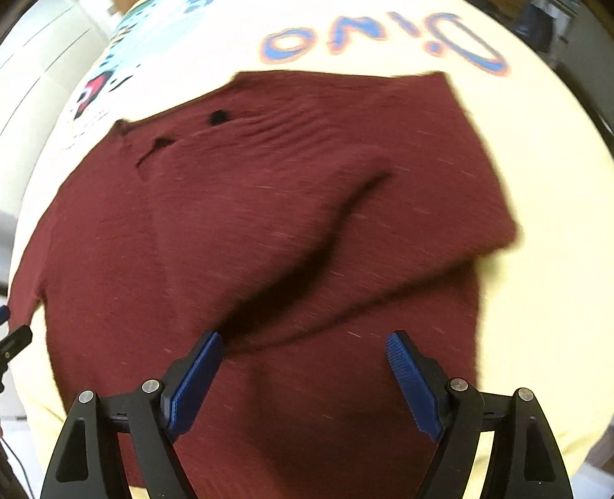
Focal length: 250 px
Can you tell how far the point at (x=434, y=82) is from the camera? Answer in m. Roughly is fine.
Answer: Approximately 0.15 meters.
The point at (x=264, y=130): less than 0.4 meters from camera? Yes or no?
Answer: Yes.
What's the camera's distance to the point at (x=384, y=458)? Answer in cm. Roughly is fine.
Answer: Looks like 12 centimeters.
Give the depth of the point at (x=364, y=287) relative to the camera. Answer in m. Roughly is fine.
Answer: About 0.14 meters.
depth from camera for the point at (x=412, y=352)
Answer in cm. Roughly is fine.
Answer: Somewhere near 9 centimeters.
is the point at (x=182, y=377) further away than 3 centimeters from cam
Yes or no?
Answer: Yes.
